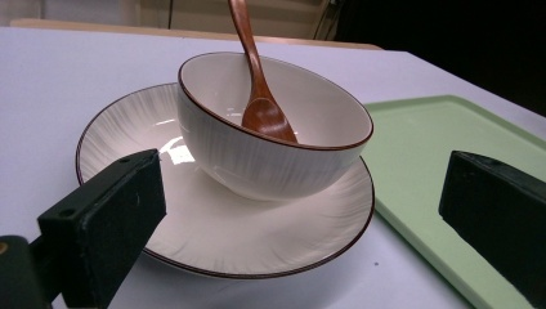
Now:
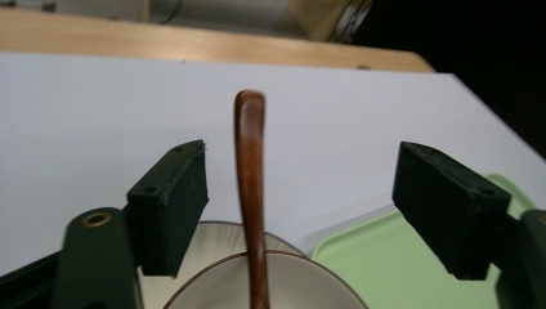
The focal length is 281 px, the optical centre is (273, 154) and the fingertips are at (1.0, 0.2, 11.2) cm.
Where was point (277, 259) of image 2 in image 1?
[269, 62]
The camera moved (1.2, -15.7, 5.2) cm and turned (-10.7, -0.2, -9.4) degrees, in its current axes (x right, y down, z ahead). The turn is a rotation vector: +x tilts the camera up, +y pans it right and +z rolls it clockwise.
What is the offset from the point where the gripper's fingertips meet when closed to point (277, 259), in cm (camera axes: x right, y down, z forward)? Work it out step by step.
Match in image 1: (269, 62)
Lens distortion: small
With the camera's turn undone = (269, 62) rotated by (10.7, 0.2, 9.4) degrees = (291, 0)
Shift in y = 0 - 259 = -259 px
Pixels from centre = 0 - 154 = -154 px
Depth = (focal length · move down - pixels from centre · move ahead) / shift = (281 · (-15.7) - (-154) · 5.2) / (-259) = (-4411.7 - (-800.8)) / (-259) = -3610.9 / (-259) = 13.9 cm
Right of the camera = (x - centre x) · depth / focal length = (277 - 273) · 13.9 / 281 = 0.2 cm
Down from the camera = (y - centre y) · depth / focal length = (259 - 154) · 13.9 / 281 = 5.2 cm
Offset = (right, down, depth) - fingertips = (0.2, 5.2, 13.9) - (1.0, 0.2, 11.2) = (-0.8, 5.0, 2.7) cm
Between the fingers? no
